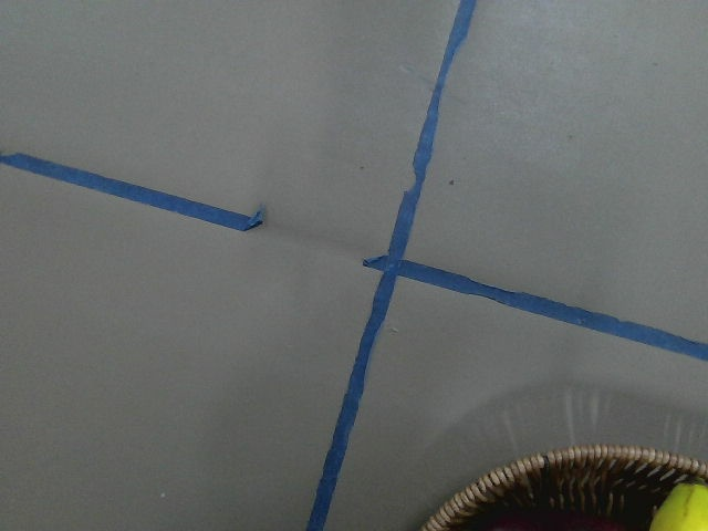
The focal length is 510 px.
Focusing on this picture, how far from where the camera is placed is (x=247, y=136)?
1.050 feet

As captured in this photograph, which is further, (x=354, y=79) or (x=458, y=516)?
(x=354, y=79)

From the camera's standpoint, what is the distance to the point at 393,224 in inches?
12.12

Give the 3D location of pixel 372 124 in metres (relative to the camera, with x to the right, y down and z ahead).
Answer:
(0.010, -0.085, 0.313)

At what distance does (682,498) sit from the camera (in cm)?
22.7

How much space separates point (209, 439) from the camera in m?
0.311

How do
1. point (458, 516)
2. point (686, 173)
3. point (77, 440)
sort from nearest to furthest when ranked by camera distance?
1. point (458, 516)
2. point (686, 173)
3. point (77, 440)

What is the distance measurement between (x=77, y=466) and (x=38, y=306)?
10.3 centimetres

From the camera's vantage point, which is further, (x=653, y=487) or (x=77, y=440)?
(x=77, y=440)

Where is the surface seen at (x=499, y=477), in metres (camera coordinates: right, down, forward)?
(0.070, 0.105, 0.250)

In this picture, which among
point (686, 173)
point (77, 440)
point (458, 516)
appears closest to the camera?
point (458, 516)

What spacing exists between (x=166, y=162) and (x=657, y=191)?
0.972ft

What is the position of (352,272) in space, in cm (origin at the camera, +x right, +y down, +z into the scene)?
(-0.2, 0.5, 30.9)

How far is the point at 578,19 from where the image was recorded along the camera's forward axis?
1.001 ft

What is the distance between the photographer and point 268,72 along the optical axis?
0.321 m

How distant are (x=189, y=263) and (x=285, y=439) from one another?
0.123 meters

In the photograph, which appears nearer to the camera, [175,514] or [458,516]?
[458,516]

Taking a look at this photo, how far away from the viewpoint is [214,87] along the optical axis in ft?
1.064

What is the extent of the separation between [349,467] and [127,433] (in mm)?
138

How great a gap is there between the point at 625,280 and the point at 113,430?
32.0 cm

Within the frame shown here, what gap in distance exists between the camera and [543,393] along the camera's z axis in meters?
0.294

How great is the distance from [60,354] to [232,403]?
0.381ft

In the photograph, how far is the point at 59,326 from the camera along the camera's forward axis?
32.4cm
